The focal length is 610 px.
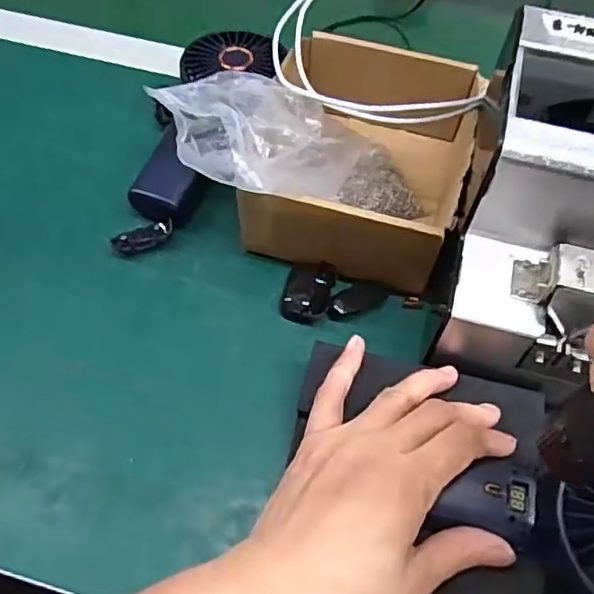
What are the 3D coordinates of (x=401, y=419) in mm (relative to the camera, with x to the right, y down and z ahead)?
(51, 60, 298)

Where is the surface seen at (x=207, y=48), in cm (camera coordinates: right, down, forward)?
(-7.3, -20.3, 49.4)

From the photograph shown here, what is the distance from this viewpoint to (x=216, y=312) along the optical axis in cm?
40.9

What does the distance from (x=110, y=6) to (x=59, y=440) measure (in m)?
1.179

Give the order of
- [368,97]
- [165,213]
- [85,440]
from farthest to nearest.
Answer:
[368,97]
[165,213]
[85,440]

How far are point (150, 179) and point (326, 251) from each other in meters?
0.139

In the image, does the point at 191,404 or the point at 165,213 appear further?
the point at 165,213

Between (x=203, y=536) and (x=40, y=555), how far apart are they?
0.089 metres

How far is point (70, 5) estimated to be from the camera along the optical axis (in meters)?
1.201

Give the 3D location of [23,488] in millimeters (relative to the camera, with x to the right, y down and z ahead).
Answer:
(-156, 109, 346)

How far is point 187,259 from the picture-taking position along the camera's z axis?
429 mm

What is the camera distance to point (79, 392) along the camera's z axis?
0.376 metres

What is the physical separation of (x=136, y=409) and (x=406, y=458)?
0.173 meters

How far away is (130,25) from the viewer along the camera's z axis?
4.402 feet

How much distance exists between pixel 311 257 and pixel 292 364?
7.5cm

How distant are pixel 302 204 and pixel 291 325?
8.2 cm

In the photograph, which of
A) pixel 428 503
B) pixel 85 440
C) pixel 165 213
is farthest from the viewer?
pixel 165 213

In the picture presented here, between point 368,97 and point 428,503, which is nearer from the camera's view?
point 428,503

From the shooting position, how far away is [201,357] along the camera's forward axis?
389mm

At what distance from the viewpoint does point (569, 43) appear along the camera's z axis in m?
0.335

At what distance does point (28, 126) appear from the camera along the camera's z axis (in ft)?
1.661

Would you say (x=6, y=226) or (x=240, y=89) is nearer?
(x=240, y=89)

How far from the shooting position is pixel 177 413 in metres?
0.369
